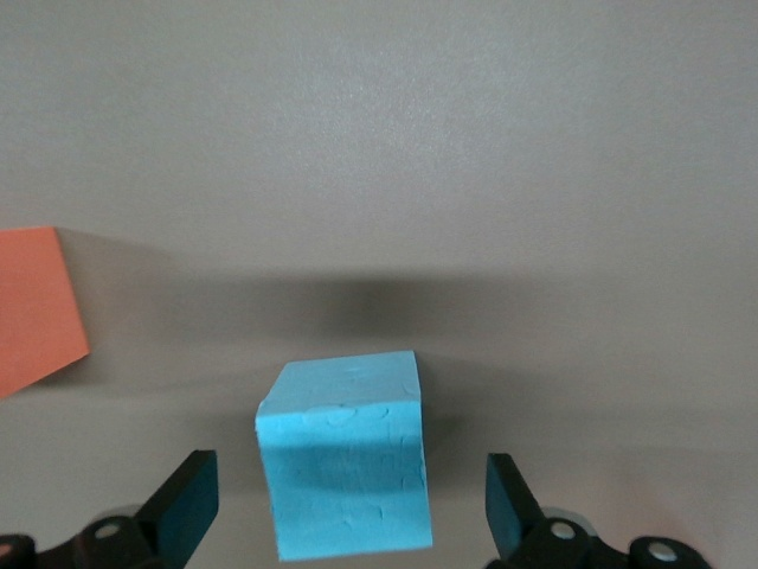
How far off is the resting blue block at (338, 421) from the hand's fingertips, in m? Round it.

0.02

